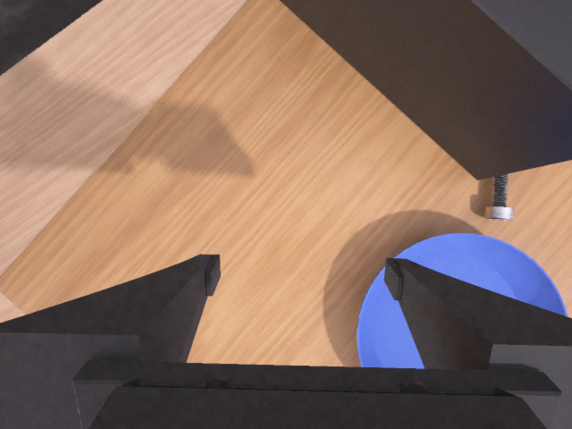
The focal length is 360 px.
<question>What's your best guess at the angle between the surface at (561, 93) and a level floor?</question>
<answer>about 90 degrees</answer>
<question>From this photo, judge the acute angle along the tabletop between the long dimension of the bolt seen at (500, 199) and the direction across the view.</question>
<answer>about 87 degrees</answer>
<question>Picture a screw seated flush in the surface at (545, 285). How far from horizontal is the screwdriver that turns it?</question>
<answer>about 16 degrees</answer>
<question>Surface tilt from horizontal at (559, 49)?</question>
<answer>about 0 degrees</answer>
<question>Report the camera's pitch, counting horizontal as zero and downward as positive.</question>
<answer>about 88 degrees</answer>
